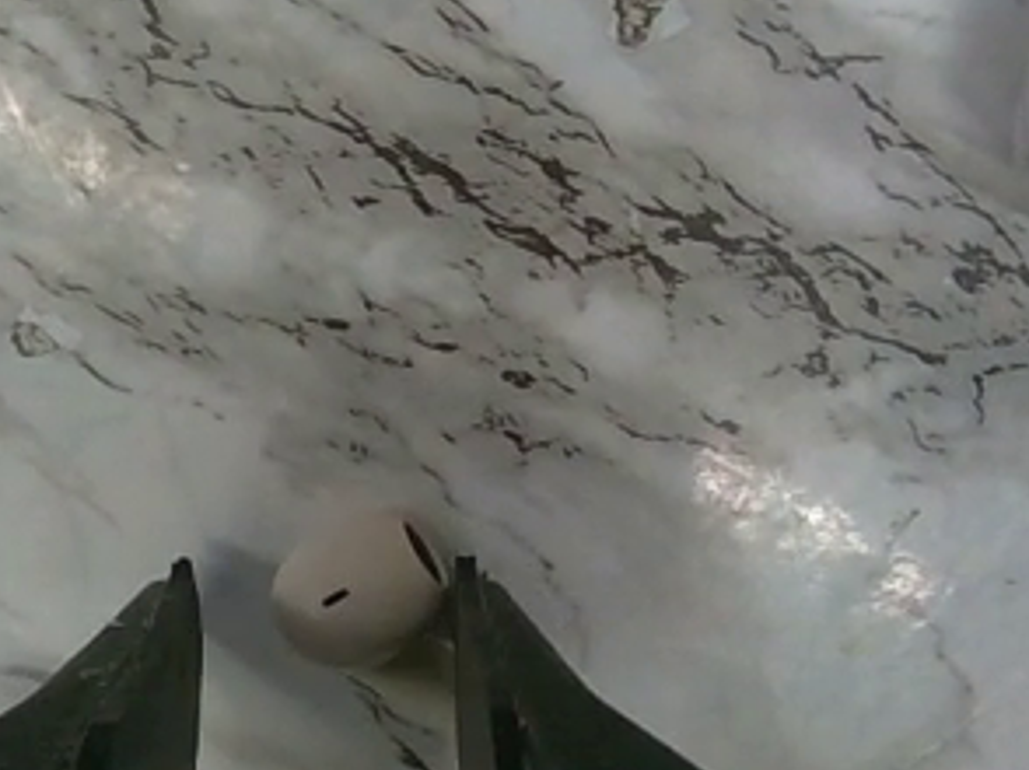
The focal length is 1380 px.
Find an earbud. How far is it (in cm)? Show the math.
Location: (358, 589)
Edge pixels: (300, 650), (423, 526)
Size in pixels = √((423 − 300)² + (650 − 526)²) = 175 px
Physical size ≈ 1.9 cm
Depth = focal length × physical size / size in pixels = 1380 × 1.9 / 175 = 15.0 cm
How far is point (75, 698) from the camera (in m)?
0.11
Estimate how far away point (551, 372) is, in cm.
14.1
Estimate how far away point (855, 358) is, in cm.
13.7
